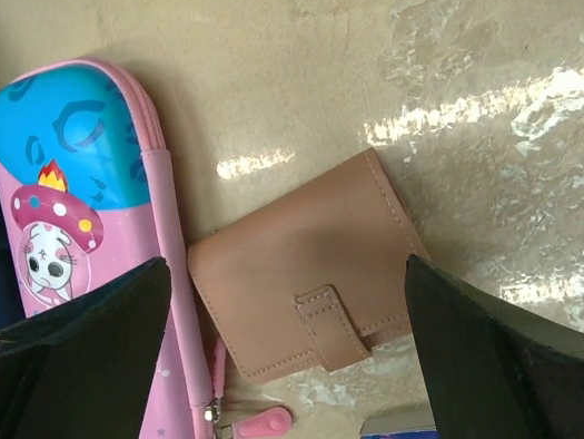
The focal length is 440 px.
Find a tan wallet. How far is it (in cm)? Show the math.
Location: (304, 263)
Edges: (275, 200), (358, 361)
Size in the image = √((358 - 275)² + (361 - 200)²) = 181 px
True size ≈ 8.0 cm
Depth = focal length · true size / size in the image = 440 · 8.0 / 181 = 19.4 cm
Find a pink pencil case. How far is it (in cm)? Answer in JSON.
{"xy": [92, 218], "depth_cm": 20.2}
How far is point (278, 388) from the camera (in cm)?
22.7
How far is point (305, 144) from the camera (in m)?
0.205
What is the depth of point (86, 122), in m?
0.198
